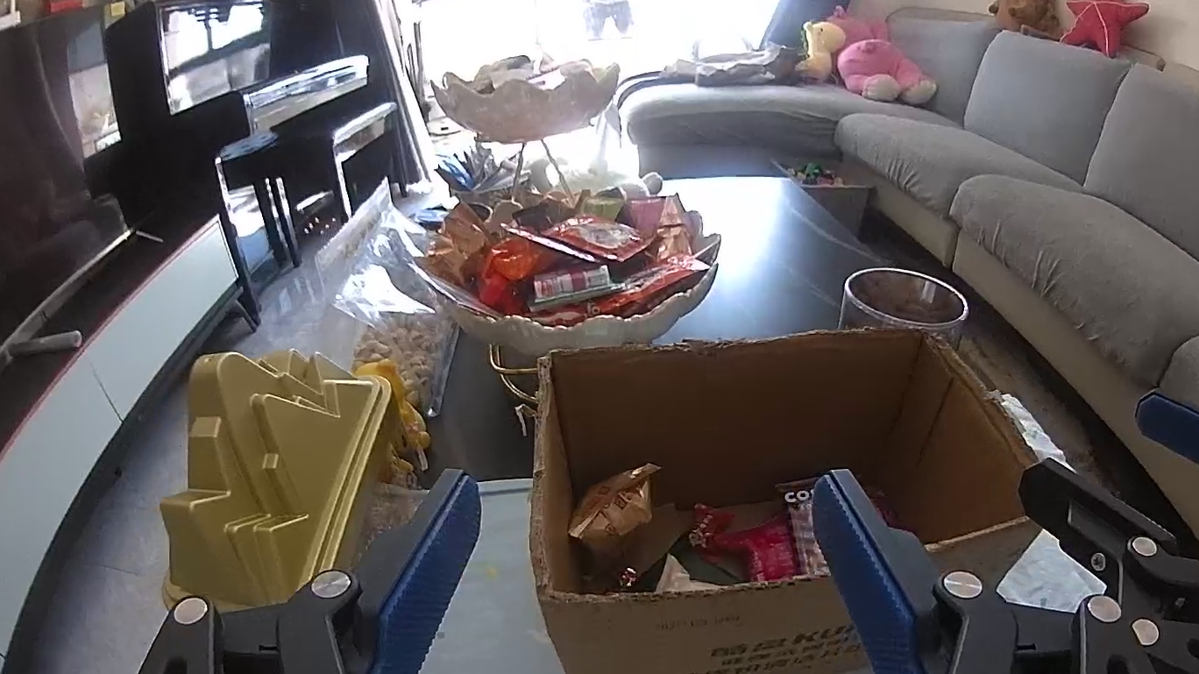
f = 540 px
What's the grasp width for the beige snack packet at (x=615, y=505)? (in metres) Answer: The beige snack packet at (x=615, y=505): about 0.034 metres.
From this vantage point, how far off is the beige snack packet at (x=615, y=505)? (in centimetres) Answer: It's 29.5 centimetres away.
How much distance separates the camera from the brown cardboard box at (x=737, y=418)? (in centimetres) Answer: Around 31.9 centimetres.
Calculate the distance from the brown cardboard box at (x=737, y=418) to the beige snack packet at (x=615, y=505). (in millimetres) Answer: Somewhere around 89 millimetres.
